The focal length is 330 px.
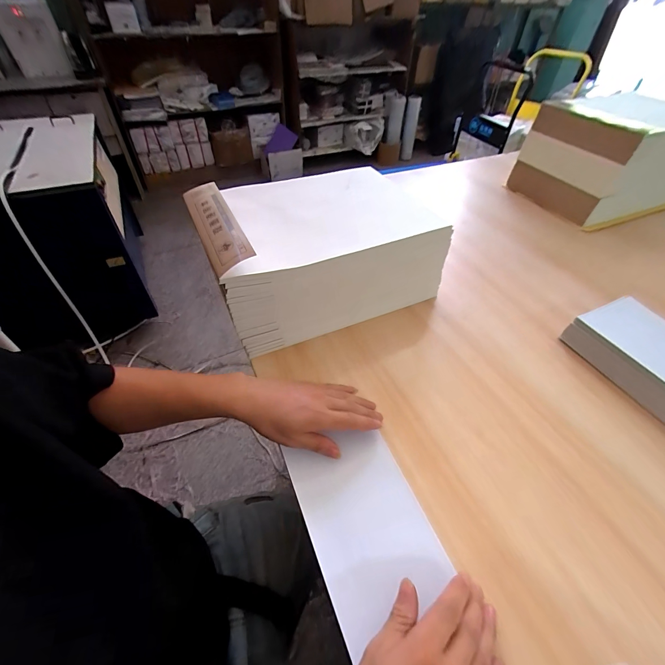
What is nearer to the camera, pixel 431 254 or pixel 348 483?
pixel 348 483

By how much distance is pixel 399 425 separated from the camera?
0.45 meters

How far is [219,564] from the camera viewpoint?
42.7cm

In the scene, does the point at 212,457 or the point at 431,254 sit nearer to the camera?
the point at 431,254

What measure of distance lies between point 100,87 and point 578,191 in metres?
2.69

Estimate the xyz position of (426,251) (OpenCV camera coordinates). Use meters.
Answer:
(0.152, -0.131, 0.530)

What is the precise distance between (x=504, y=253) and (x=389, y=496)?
57.6 cm

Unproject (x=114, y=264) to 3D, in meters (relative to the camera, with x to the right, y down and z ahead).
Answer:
(-0.909, -0.282, 1.359)

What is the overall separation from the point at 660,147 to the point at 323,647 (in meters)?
1.42

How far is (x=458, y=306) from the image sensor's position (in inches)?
23.98

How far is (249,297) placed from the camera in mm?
440

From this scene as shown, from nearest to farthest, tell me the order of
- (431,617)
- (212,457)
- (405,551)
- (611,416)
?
(431,617)
(405,551)
(611,416)
(212,457)

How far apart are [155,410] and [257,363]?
0.562ft

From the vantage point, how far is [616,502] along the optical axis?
39.8cm

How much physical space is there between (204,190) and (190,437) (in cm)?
101.7

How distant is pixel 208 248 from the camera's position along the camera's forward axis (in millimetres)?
437

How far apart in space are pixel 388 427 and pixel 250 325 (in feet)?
0.80

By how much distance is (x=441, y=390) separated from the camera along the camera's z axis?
1.615 ft

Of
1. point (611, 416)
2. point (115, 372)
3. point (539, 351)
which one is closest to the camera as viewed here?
point (115, 372)

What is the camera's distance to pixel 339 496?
0.38m

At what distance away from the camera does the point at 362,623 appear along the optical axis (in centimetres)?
30.0

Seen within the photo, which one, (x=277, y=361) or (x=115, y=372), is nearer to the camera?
(x=115, y=372)

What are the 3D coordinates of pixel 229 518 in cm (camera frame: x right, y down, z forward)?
(-15.7, 28.5, 49.8)
